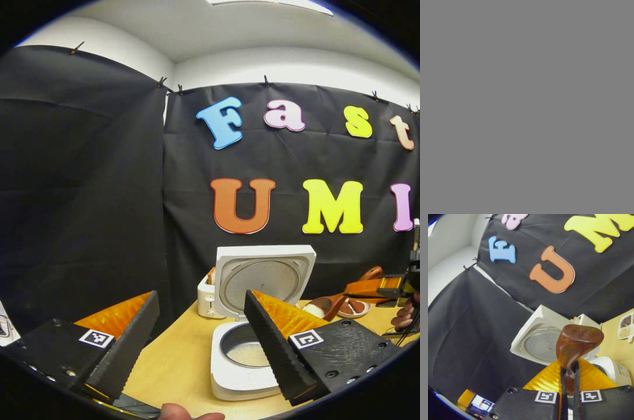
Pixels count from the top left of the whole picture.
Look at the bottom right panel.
Along the camera's viewing axis, the wooden spoon at x=578, y=343 is 8 cm out.
Along the camera's viewing axis, the surface at x=622, y=364 is 33 cm out.
Along the camera's viewing axis, the surface at x=505, y=266 is 82 cm out.
Along the camera's viewing axis, the surface at x=475, y=287 is 106 cm out.
Along the camera's viewing axis, the surface at x=589, y=307 is 70 cm out.
Along the camera's viewing axis, the surface at x=485, y=285 is 100 cm out.
The camera is separated from the surface at x=583, y=382 by 8 cm.
Measured point to point, the surface at x=622, y=364 and the wooden spoon at x=578, y=343 are 46 cm apart.
